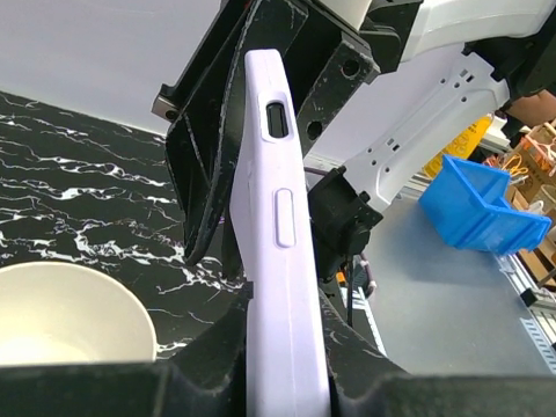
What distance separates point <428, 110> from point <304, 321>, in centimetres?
46.5 cm
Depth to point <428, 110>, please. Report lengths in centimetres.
49.3 cm
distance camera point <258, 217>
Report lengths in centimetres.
9.5 cm
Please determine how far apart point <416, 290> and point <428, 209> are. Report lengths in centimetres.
24.4 cm
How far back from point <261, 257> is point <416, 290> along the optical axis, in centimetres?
61.6 cm
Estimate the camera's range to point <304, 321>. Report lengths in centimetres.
7.5 cm
